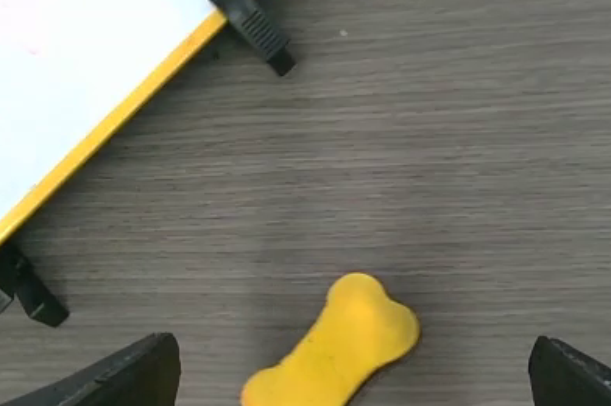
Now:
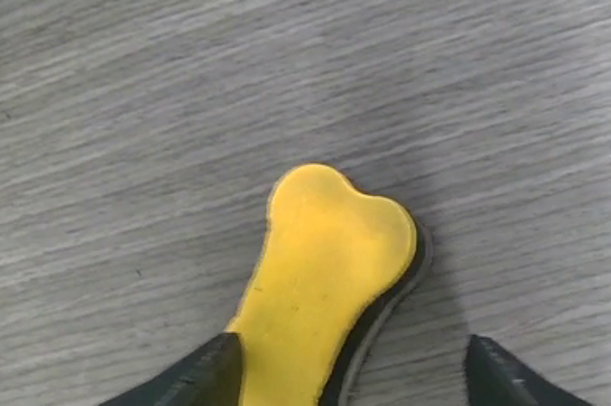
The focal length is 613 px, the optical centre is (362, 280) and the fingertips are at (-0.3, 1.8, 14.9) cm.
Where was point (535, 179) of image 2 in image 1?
[490, 313]
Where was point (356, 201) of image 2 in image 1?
[385, 303]
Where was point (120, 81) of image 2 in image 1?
[251, 187]
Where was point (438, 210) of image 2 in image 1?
[427, 316]
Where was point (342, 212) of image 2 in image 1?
[374, 306]
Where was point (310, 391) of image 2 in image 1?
out of view
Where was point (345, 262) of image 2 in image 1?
[370, 337]
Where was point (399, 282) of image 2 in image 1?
[400, 357]
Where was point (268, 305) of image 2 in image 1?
[314, 352]
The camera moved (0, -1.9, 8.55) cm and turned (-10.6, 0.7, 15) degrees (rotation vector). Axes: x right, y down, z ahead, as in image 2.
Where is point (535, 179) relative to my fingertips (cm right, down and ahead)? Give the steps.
In image 1: (490, 313)
Lens distortion: small
Without the rotation = (490, 313) rotated by (10.6, -0.7, -15) degrees = (473, 167)
Shift in x = 473 − 535 = -62 px
Pixels from centre = 473 − 362 = 111 px
Depth = (focal length × move right − pixels from centre × move ahead) ÷ shift = (613 × 0 − 111 × 8.55) ÷ (-62) = (0 − 949.05) ÷ (-62) = -949.05 ÷ (-62) = 15.3 cm
Right of the camera = (x − centre x) × depth ÷ focal length = (535 − 362) × 15.3 ÷ 613 = 4.3 cm
Down from the camera = (y − centre y) × depth ÷ focal length = (179 − 280) × 15.3 ÷ 613 = -2.5 cm
Offset = (right, down, depth) − fingertips = (4.3, -2.5, 15.3) − (-0.3, 1.8, 14.9) = (4.6, -4.3, 0.4) cm
Between the fingers? no
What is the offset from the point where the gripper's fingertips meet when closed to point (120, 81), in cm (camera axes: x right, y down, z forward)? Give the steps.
In image 1: (251, 187)
Lens distortion: small
Without the rotation = (251, 187) rotated by (10.6, -0.7, -15) degrees = (202, 102)
Shift in x = 202 − 120 = 82 px
Pixels from centre = 202 − 362 = -160 px
Depth = (focal length × move right − pixels from centre × move ahead) ÷ shift = (613 × 0 − (-160) × 8.55) ÷ 82 = (0 − (-1368)) ÷ 82 = 1368 ÷ 82 = 16.7 cm
Right of the camera = (x − centre x) × depth ÷ focal length = (120 − 362) × 16.7 ÷ 613 = -6.6 cm
Down from the camera = (y − centre y) × depth ÷ focal length = (81 − 280) × 16.7 ÷ 613 = -5.4 cm
Offset = (right, down, depth) − fingertips = (-6.6, -5.4, 16.7) − (-0.3, 1.8, 14.9) = (-6.3, -7.2, 1.8) cm
Between the fingers? no
